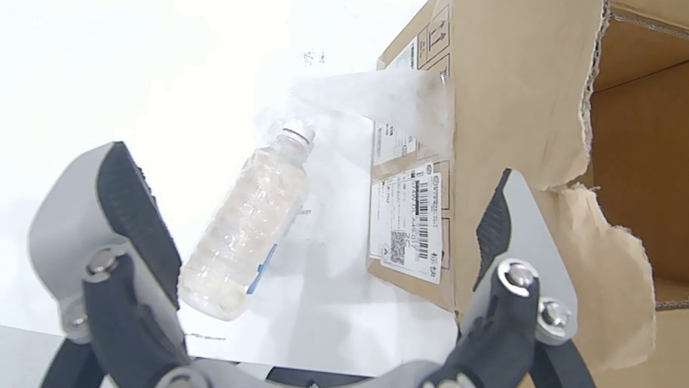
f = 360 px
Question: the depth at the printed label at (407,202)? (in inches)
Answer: 11.0 in

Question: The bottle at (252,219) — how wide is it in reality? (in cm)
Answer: 6.3 cm

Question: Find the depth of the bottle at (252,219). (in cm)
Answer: 32.1 cm

